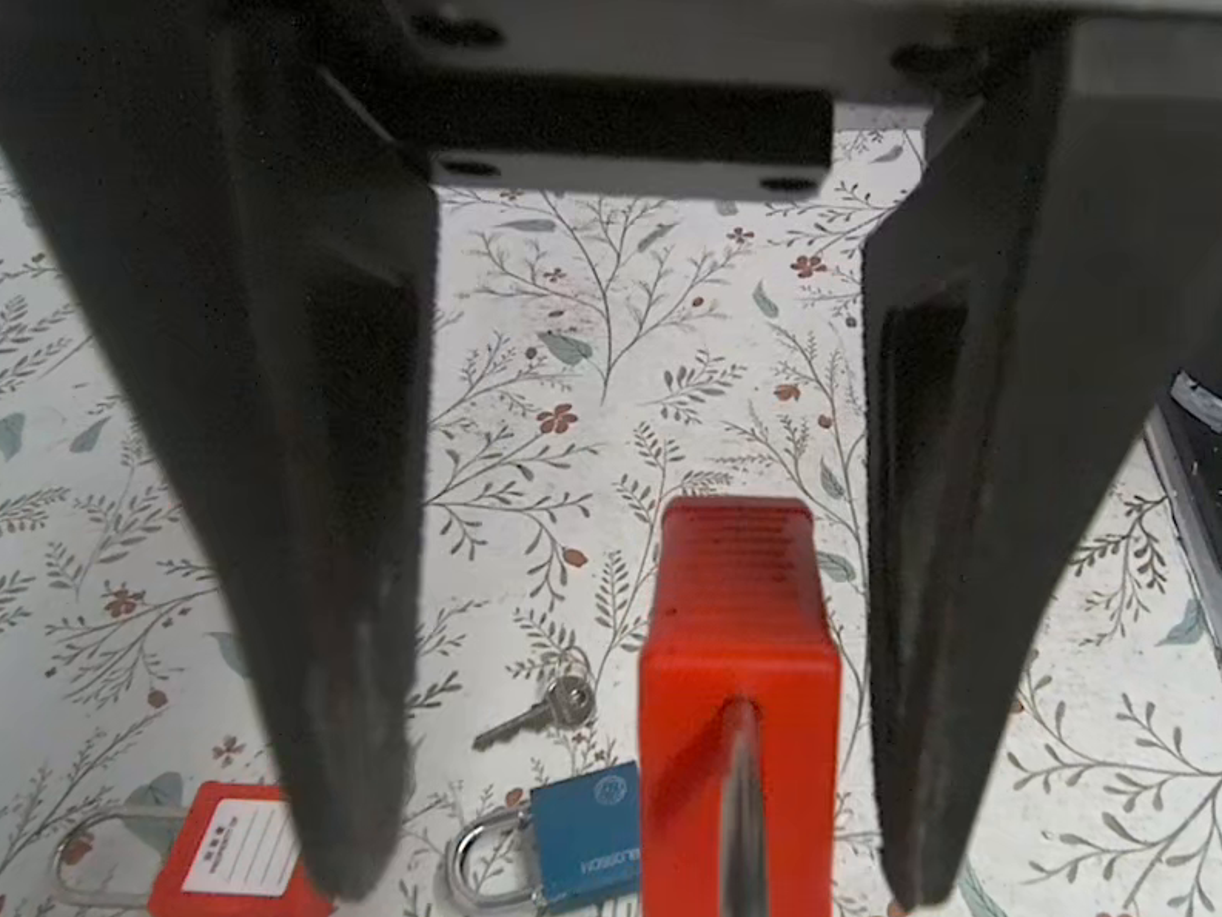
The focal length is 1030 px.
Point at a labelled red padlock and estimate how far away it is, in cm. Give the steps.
Pixel: (734, 621)
Edges: (639, 738), (838, 743)
Span in pixels = √((838 - 639)² + (743 - 738)²) = 199 px
Physical span ≈ 2.0 cm
Depth = focal length × physical span / span in pixels = 1030 × 2.0 / 199 = 10.4 cm
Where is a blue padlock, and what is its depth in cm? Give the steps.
Pixel: (569, 822)
Edges: (531, 792), (560, 906)
Span in pixels = √((560 - 531)² + (906 - 792)²) = 118 px
Physical span ≈ 3.3 cm
Depth = focal length × physical span / span in pixels = 1030 × 3.3 / 118 = 28.8 cm
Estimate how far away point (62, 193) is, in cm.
7.7
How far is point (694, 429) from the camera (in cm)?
45.5
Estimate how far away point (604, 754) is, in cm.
34.5
